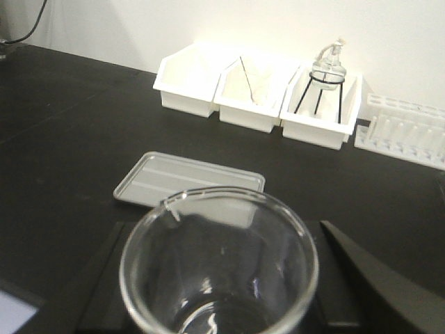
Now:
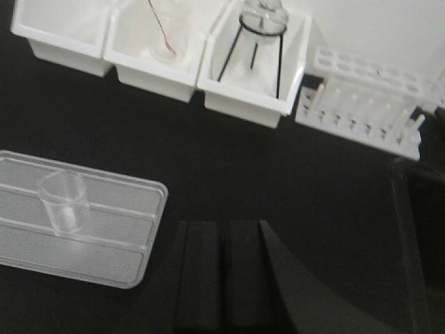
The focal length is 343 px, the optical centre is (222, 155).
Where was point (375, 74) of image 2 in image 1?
[416, 109]
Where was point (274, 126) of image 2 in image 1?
[338, 148]
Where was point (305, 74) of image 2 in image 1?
[358, 117]
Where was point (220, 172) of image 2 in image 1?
[299, 173]
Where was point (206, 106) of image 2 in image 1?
[284, 134]
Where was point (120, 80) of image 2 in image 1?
[220, 119]
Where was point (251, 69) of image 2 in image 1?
[315, 114]
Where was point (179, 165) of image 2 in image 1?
[269, 168]
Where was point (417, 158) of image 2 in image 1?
out of view
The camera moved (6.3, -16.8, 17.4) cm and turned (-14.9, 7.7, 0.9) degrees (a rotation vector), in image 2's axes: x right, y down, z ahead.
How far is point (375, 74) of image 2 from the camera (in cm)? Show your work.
Match in image 1: (416, 109)
Lens distortion: small
With the camera's turn undone = (416, 109) rotated by (14.9, -7.7, -0.9) degrees = (369, 16)
Parallax in y = 16 − 74 = -58 px
Pixels from centre = 16 − 155 = -139 px
Depth = (focal length × move down − pixels from centre × move ahead) / parallax = (343 × (-16.8) − (-139) × 17.4) / (-58) = (-5762.4 − (-2418.6)) / (-58) = -3343.8 / (-58) = 57.7 cm
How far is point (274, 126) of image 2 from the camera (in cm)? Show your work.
Match in image 1: (338, 148)
Lens distortion: small
With the camera's turn undone = (338, 148) rotated by (14.9, -7.7, -0.9) degrees = (291, 56)
Parallax in y = 56 − 126 = -70 px
Pixels from centre = 56 − 155 = -99 px
Depth = (focal length × move down − pixels from centre × move ahead) / parallax = (343 × (-16.8) − (-99) × 17.4) / (-70) = (-5762.4 − (-1722.6)) / (-70) = -4039.8 / (-70) = 57.7 cm
